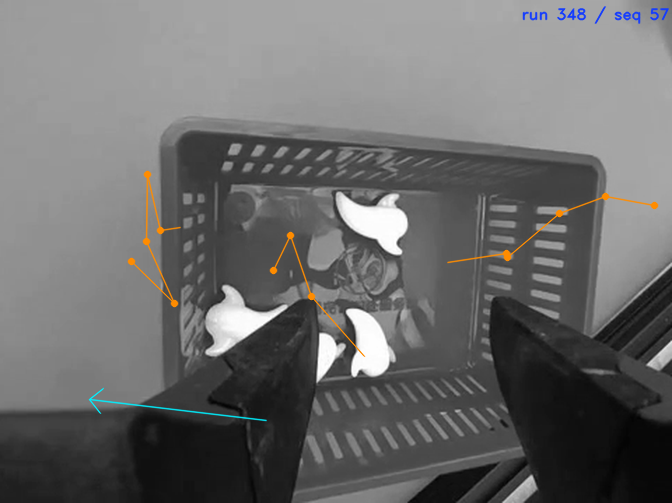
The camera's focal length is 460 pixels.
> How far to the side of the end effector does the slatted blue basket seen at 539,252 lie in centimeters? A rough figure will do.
7 to the right
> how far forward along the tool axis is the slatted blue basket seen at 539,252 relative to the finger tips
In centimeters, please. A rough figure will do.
8
